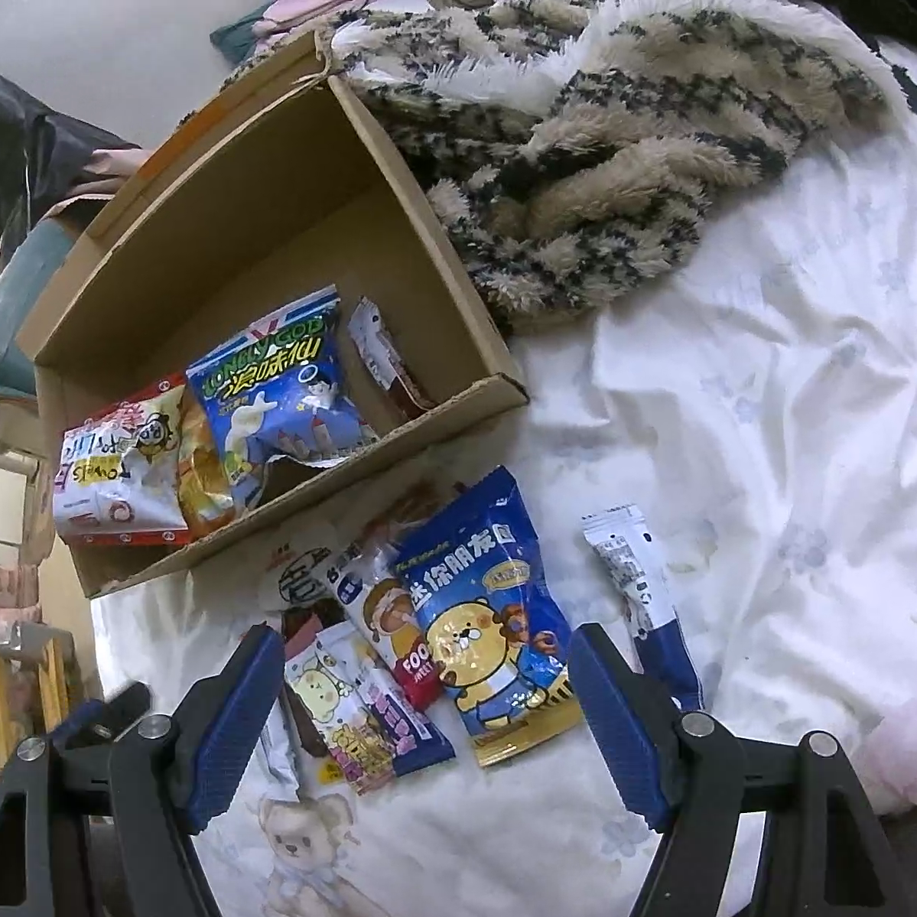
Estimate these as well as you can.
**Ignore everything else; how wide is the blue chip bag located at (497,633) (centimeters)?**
Roughly 5.7 cm.

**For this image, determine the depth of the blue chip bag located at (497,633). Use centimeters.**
Estimated at 18.5 cm.

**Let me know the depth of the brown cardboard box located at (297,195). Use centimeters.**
Roughly 23.3 cm from the viewpoint.

